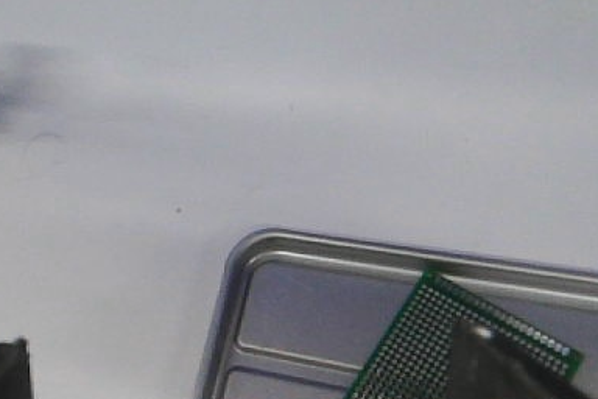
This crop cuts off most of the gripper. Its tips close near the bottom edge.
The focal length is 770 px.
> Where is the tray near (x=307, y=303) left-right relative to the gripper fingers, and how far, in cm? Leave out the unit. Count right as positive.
+2.8
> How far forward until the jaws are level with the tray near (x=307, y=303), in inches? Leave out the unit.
6.3
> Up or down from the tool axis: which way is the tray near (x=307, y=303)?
down
